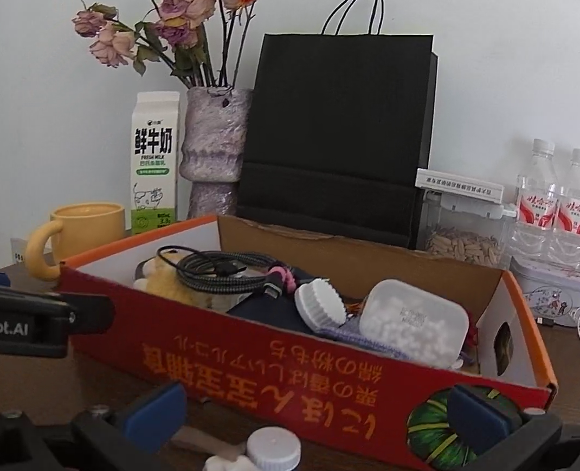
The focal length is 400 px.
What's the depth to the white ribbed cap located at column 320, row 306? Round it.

27cm

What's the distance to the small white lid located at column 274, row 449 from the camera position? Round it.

19cm

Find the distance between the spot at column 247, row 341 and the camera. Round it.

21cm

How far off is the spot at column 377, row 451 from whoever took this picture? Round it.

19cm

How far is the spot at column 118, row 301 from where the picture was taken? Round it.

24cm

